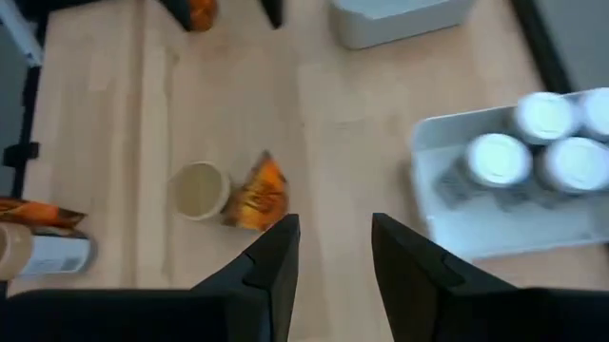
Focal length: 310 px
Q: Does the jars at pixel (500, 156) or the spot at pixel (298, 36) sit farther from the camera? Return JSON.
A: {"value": "spot at pixel (298, 36)"}
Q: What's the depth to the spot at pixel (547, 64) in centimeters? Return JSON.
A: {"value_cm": 36.8}
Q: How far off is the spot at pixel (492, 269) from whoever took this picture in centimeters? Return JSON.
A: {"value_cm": 32.9}
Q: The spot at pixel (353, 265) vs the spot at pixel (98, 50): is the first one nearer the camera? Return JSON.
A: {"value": true}
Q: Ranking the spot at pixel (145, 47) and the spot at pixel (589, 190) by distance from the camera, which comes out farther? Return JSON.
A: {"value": "spot at pixel (145, 47)"}
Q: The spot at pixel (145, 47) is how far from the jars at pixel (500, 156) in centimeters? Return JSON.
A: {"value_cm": 51.2}
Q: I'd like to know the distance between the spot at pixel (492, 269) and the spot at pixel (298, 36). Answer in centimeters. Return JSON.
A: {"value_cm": 38.8}
